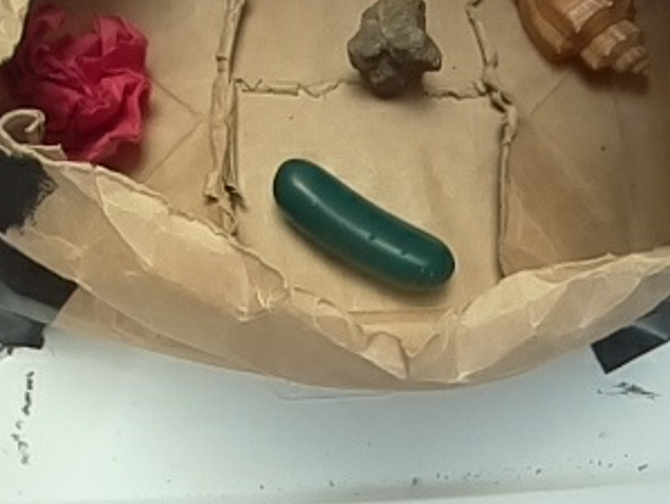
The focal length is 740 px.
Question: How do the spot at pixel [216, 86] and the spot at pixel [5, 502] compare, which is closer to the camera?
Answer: The spot at pixel [5, 502].

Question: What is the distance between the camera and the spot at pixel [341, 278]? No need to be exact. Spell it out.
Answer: Twenty-eight centimetres.

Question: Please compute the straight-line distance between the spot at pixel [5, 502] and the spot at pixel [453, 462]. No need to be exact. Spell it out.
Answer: Seventeen centimetres.

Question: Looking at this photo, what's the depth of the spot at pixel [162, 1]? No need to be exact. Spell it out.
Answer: Thirty centimetres.

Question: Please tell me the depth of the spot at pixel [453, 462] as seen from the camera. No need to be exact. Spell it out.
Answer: Twenty-eight centimetres.

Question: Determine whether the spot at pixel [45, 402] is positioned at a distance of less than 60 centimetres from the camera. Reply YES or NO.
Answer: YES.

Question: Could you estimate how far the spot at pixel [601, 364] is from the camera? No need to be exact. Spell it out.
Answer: Twenty-nine centimetres.

